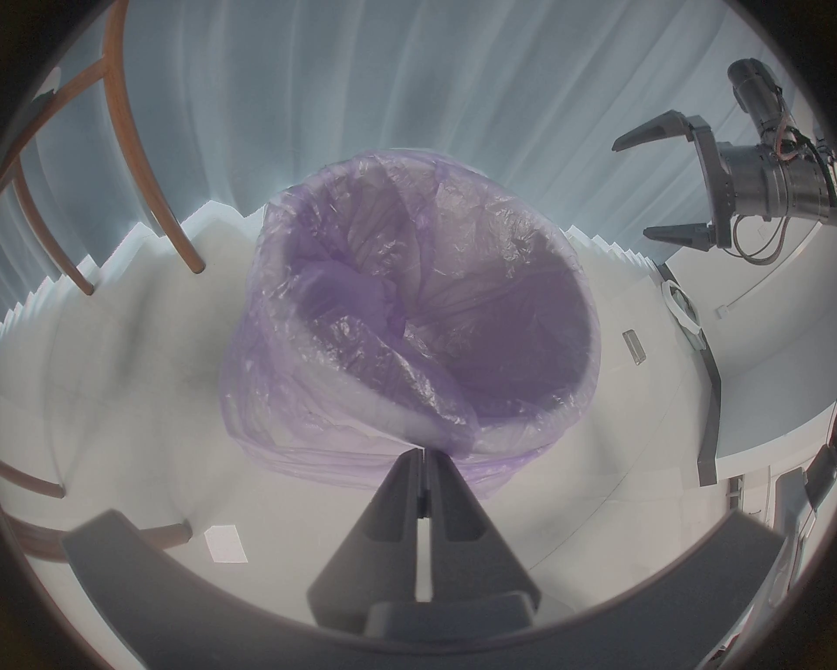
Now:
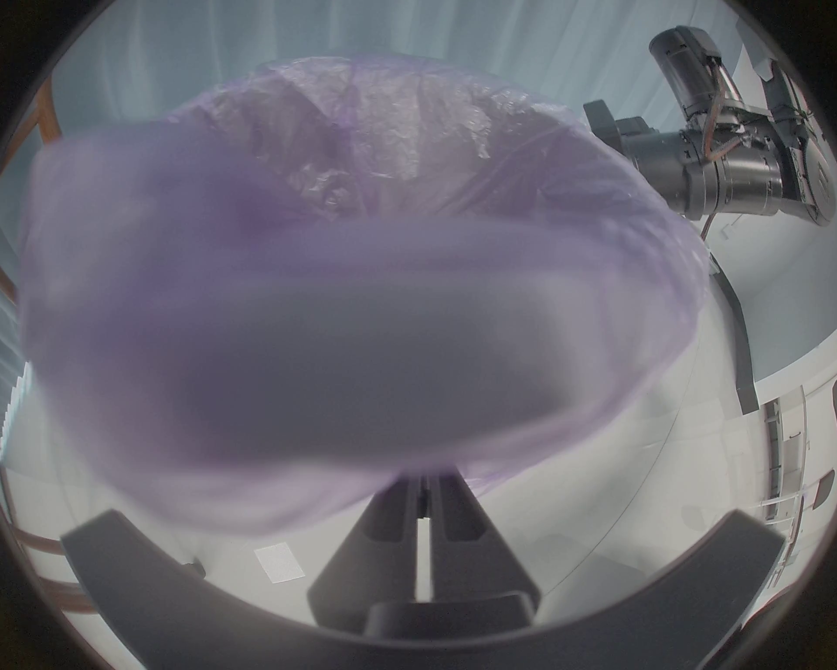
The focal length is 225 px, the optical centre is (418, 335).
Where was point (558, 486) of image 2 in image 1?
[501, 513]
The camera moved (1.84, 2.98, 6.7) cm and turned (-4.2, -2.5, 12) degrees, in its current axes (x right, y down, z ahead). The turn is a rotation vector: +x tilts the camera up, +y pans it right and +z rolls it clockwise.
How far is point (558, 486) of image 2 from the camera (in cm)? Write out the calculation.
Same point in image 1: (501, 513)
Lens distortion: too large to triangulate
Depth by eye ≈ 21.0 cm
